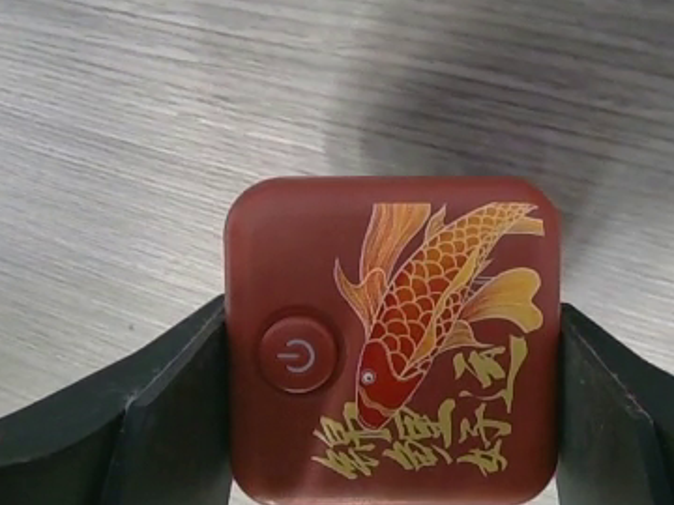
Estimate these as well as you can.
[request] Tell me if the surface at 296,322 is beyond 200 millimetres from the camera.
[reply] no
[request] Depth to the surface at 130,165, please. Answer in millimeters. Leave out the unit.
[reply] 224
[request] Where along the depth axis is the surface at 671,416, counting from the camera? Answer in millimeters. Leave out the unit.
[reply] 82
[request] closer to camera: the surface at 87,174 or the surface at 498,266?
[reply] surface at 498,266
[request] Of the surface at 0,180 and the surface at 667,317, which is a longer way from the camera?
[reply] surface at 0,180
[request] Distance from the surface at 87,174 to the surface at 0,180? Answer in millimeters. Leave out the unit.
[reply] 42
[request] What distance is there between the surface at 667,317 and the surface at 130,165? Answer in millimeters. Leave out the unit.
[reply] 156
